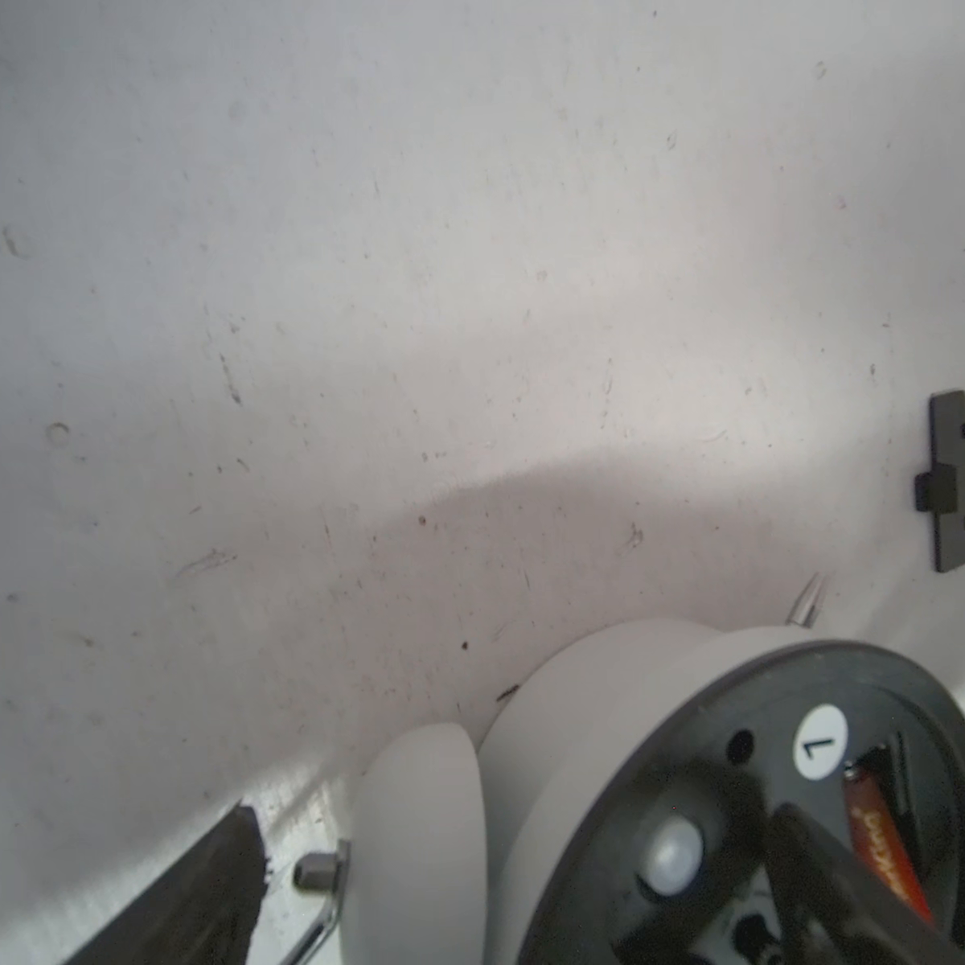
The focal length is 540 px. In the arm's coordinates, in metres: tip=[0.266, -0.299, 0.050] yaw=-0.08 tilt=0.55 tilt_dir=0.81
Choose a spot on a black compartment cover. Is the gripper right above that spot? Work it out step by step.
Black compartment cover: at (951, 480)
Where the gripper would land: (466, 807)
Offset right in the picture ≈ 0.187 m
Offset up in the picture ≈ 0.052 m
Picture right, in the arm's axes = (cos(yaw), sin(yaw)) = (cos(-0.08), sin(-0.08)) = (0.997, -0.080)
Picture up, in the arm's axes = (-sin(yaw), cos(yaw)) = (0.080, 0.997)
Move = offset right × picture right + offset up × picture up = 0.187 × (0.997, -0.080) + 0.052 × (0.080, 0.997) = (0.191, 0.037) m
Target = tip + move = (0.266, -0.299) + (0.191, 0.037) = (0.457, -0.262) m
Distance to move = √(0.191² + 0.037²) = 0.195 m
Lined up (within 0.02 m)? 0.195 ≥ 0.02, so no
